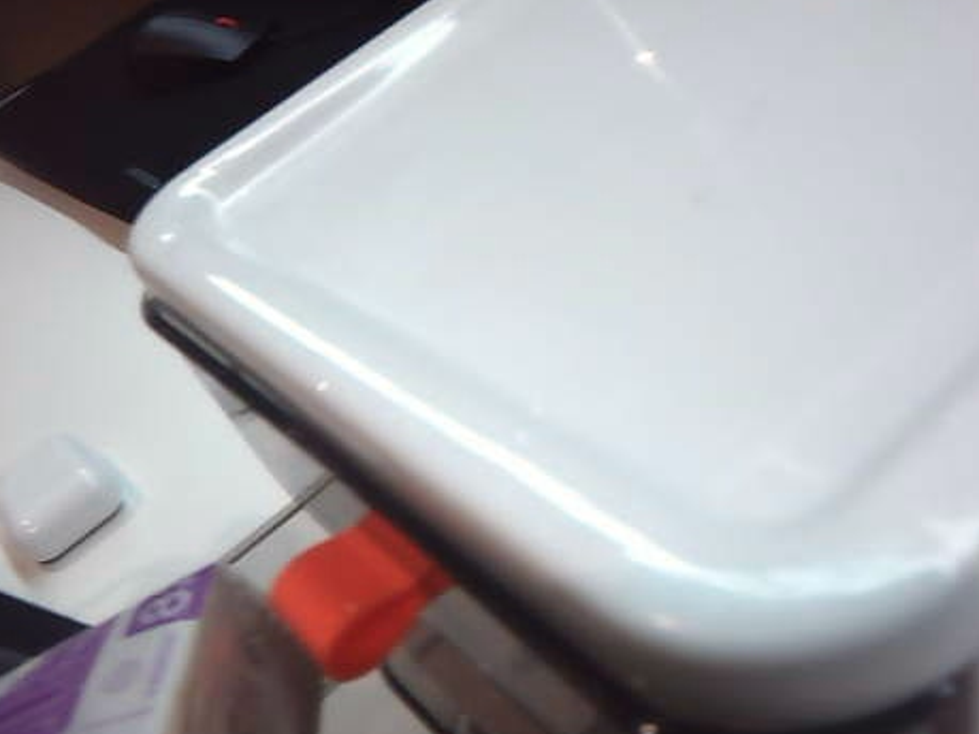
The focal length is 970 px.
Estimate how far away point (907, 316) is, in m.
0.081
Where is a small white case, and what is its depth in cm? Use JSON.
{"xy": [58, 500], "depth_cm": 36.5}
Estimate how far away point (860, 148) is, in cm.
9.9
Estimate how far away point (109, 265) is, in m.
0.543
